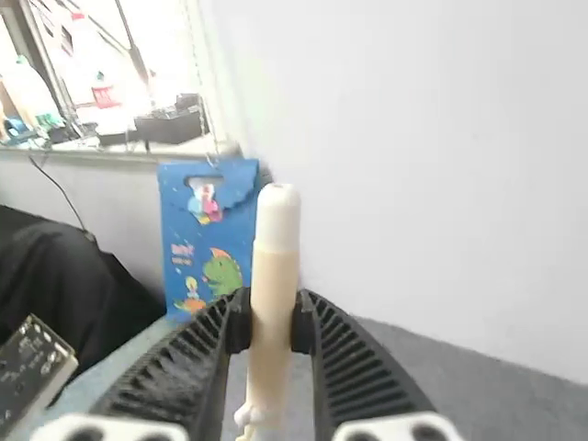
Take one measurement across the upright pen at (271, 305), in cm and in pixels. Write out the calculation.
Real size: about 1.3 cm
Endpoints: (251, 303), (293, 308)
Apparent size = sqrt((293 - 251)^2 + (308 - 303)^2) = 42 px
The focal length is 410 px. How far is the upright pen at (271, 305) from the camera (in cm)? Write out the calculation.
Distance from the camera = focal length * real size / apparent size = 410 * 1.3 / 42 = 12.7 cm
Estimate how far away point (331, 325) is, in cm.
11.3
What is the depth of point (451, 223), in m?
0.520
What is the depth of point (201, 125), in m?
0.845
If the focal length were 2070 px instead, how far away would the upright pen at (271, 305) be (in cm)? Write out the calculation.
Distance from the camera = focal length * real size / apparent size = 2070 * 1.3 / 42 = 64.1 cm
